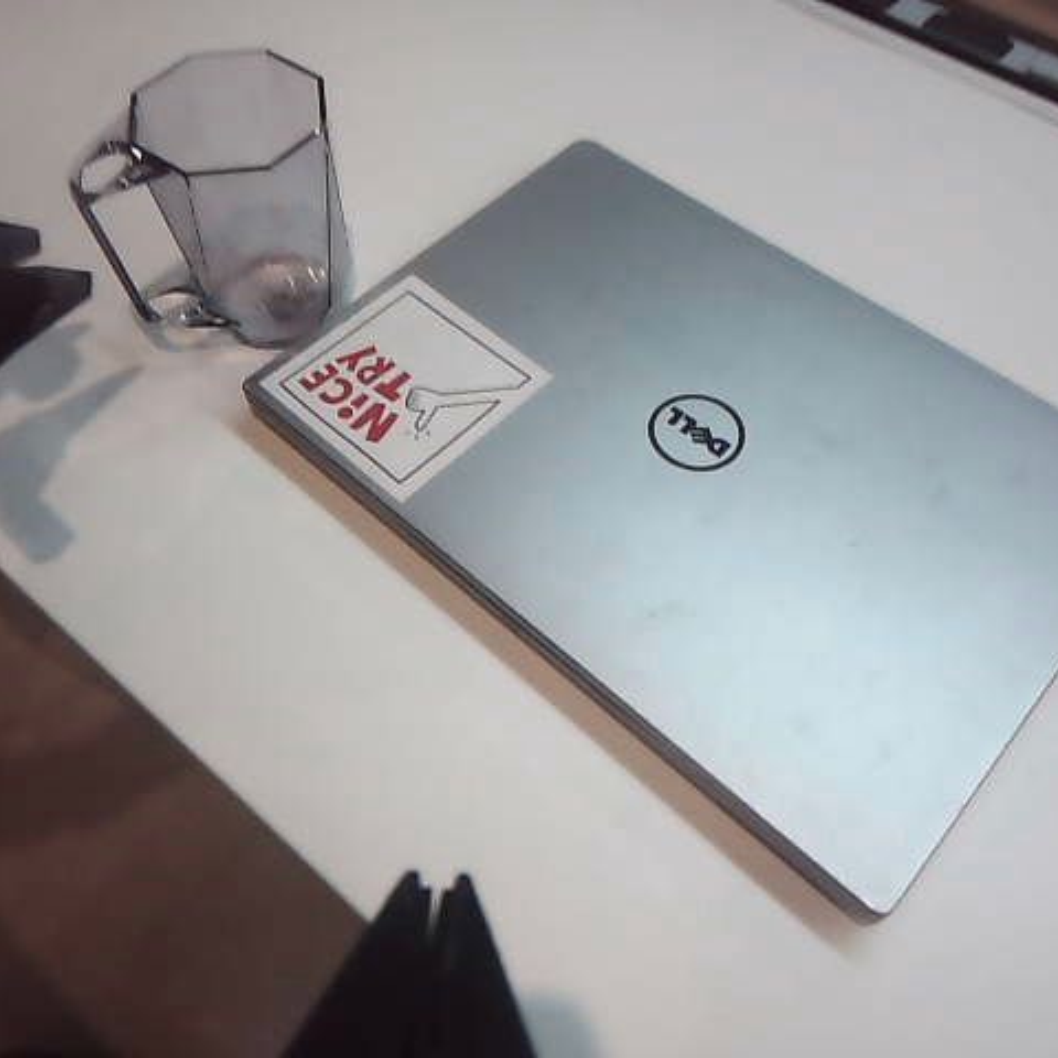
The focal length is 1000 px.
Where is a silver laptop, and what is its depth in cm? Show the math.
Pixel: (816, 549)
Edges: (401, 269), (1030, 708)
Size in the image = √((1030 - 401)² + (708 - 269)²) = 767 px
Real size ≈ 31.9 cm
Distance from the camera = focal length · real size / size in the image = 1000 · 31.9 / 767 = 41.6 cm
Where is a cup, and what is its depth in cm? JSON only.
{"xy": [223, 137], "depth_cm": 43.8}
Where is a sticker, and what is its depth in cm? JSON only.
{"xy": [411, 380], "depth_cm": 43.3}
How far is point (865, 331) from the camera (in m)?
0.447
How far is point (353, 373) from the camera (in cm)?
43.4
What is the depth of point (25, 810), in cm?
112.1
